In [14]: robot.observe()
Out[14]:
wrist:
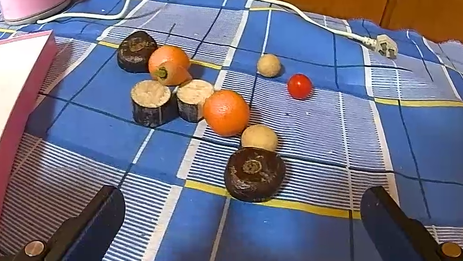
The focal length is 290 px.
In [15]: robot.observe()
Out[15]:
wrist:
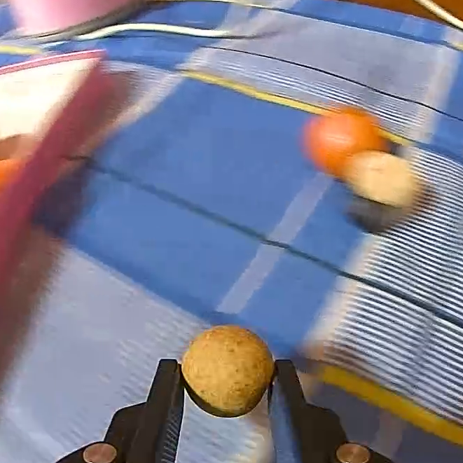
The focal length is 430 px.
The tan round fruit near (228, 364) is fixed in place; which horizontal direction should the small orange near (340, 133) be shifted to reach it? left
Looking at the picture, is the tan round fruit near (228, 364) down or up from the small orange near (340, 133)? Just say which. down
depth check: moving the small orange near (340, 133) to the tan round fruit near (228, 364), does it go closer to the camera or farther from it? closer
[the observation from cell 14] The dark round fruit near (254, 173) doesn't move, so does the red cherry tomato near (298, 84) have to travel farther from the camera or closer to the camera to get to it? closer
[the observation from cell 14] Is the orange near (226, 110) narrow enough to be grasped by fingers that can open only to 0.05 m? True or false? True.
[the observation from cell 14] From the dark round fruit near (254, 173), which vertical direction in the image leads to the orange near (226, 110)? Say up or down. up
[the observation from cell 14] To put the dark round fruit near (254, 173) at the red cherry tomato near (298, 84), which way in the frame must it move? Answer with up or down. up
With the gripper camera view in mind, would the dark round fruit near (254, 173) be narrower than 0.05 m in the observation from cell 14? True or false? True.
